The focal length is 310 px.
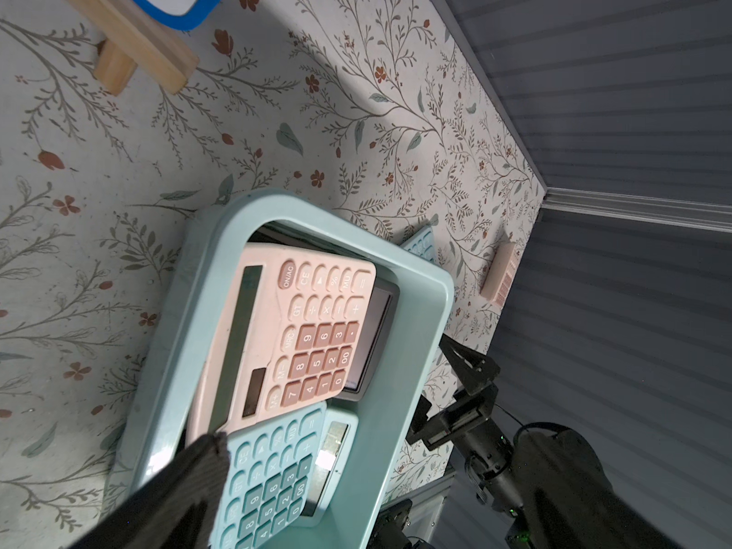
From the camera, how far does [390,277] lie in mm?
302

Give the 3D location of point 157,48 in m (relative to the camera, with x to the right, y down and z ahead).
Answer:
(-0.097, -0.099, 0.144)

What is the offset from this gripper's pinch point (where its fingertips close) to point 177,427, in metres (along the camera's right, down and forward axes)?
(-0.087, 0.016, 0.046)

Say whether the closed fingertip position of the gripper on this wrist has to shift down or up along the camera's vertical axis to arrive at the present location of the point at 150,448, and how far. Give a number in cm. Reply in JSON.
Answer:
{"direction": "down", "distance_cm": 2.2}

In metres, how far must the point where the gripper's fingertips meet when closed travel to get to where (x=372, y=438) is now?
0.226

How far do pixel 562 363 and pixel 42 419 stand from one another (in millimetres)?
845

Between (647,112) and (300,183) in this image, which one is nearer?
(300,183)

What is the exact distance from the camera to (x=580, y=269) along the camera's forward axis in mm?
724

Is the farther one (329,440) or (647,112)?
(647,112)

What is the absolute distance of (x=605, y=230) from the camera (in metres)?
0.706

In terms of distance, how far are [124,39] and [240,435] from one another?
213mm

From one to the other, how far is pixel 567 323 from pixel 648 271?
18.1cm

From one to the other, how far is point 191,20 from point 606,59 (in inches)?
18.84

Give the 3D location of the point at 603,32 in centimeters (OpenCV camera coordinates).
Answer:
(27.7, -26.4, 35.8)

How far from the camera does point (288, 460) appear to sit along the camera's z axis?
0.819ft

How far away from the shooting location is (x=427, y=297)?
28.3 centimetres

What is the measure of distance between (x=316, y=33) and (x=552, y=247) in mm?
727

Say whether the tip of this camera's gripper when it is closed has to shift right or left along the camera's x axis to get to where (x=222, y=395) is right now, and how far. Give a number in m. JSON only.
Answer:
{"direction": "left", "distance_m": 0.083}

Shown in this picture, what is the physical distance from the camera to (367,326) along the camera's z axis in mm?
291

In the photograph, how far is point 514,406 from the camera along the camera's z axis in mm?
756

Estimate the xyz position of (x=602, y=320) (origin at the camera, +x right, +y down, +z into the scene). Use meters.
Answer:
(0.520, 0.095, 0.676)

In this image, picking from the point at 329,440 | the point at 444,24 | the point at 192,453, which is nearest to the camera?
the point at 192,453

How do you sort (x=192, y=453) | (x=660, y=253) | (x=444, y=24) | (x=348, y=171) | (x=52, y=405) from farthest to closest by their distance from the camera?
1. (x=660, y=253)
2. (x=444, y=24)
3. (x=348, y=171)
4. (x=52, y=405)
5. (x=192, y=453)

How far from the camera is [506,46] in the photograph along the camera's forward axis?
0.429 meters

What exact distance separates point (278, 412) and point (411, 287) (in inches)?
5.92

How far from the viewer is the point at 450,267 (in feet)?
1.753

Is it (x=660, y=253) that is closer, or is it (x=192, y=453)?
(x=192, y=453)
